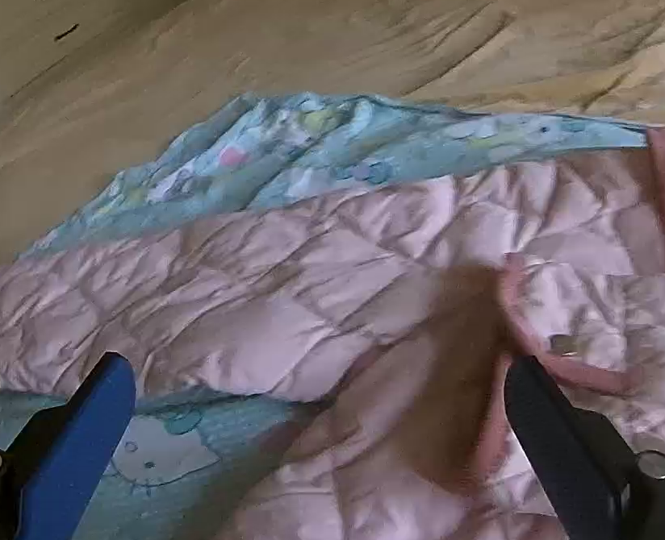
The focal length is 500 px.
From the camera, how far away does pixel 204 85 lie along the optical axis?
2.267 ft

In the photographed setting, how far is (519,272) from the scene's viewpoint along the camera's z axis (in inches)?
9.98

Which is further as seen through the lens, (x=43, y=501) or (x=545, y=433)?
(x=545, y=433)

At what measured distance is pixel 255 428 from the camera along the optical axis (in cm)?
28.7

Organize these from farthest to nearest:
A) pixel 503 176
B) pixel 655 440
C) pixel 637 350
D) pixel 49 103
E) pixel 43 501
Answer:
pixel 49 103, pixel 503 176, pixel 637 350, pixel 655 440, pixel 43 501

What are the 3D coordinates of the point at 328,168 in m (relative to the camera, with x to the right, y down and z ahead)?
(-0.004, -0.093, 0.449)

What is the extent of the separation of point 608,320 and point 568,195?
0.386 ft

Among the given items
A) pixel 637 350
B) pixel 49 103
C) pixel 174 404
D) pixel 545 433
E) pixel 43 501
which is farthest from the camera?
pixel 49 103

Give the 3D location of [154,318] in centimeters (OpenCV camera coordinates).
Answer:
(-11.4, 3.3, 30.6)

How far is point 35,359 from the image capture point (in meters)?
0.31

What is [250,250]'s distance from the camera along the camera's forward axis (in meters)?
0.34

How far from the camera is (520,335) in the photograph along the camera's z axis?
0.23 m

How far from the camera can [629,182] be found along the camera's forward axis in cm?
30.9

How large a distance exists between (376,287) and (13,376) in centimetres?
27.7

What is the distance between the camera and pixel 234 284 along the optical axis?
0.32 meters

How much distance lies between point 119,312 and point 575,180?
1.124 feet

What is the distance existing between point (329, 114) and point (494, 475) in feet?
1.41

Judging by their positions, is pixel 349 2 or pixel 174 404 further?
pixel 349 2

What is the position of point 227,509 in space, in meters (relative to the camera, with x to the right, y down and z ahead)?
(-0.057, 0.136, 0.252)

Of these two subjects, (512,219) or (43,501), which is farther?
(512,219)

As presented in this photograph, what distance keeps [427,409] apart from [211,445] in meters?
0.13

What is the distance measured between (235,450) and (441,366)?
5.10 inches

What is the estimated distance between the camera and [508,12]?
0.68 meters
